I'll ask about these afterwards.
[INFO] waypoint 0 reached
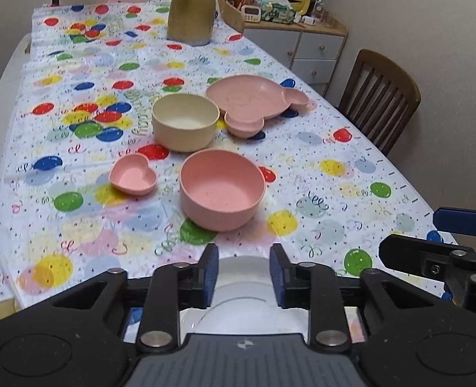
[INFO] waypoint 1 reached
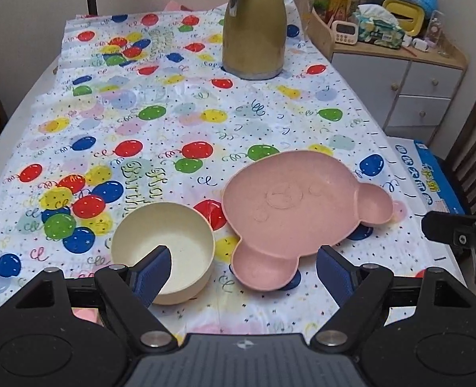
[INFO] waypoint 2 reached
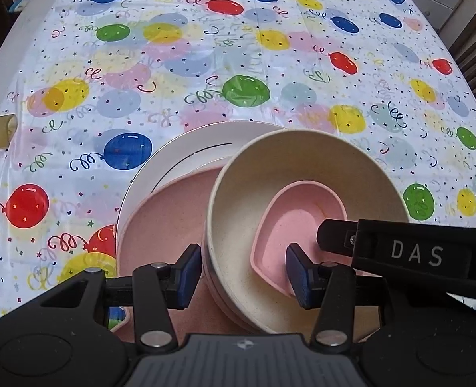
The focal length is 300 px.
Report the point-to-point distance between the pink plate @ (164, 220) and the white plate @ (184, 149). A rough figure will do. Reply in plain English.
The actual distance between the pink plate @ (164, 220) and the white plate @ (184, 149) is close to 7 cm.
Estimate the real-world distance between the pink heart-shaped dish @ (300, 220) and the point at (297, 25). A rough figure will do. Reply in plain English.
The Euclidean distance from the pink heart-shaped dish @ (300, 220) to the point at (297, 25) measures 32 cm.
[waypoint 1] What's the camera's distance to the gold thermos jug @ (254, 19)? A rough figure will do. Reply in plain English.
The image puts the gold thermos jug @ (254, 19) at a depth of 51 cm.
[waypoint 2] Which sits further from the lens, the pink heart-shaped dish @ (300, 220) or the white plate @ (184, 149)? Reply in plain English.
Depth comparison of the white plate @ (184, 149) and the pink heart-shaped dish @ (300, 220): the farther is the white plate.
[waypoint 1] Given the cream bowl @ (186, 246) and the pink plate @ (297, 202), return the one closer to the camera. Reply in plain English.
For the cream bowl @ (186, 246) versus the pink plate @ (297, 202), closer to the camera is the cream bowl.
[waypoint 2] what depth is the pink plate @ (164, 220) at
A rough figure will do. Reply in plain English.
The camera is separated from the pink plate @ (164, 220) by 20 cm.
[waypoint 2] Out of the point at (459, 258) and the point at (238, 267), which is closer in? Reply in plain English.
Between the point at (459, 258) and the point at (238, 267), the lens is nearest to the point at (459, 258).
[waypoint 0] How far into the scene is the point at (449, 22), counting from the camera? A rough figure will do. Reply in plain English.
The distance between the lens and the point at (449, 22) is 78 cm.
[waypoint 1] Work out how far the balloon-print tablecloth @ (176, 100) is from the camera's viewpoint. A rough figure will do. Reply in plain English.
Along the camera's viewing axis, the balloon-print tablecloth @ (176, 100) is 55 cm out.
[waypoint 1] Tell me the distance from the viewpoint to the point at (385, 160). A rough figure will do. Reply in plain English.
Along the camera's viewing axis, the point at (385, 160) is 44 cm out.
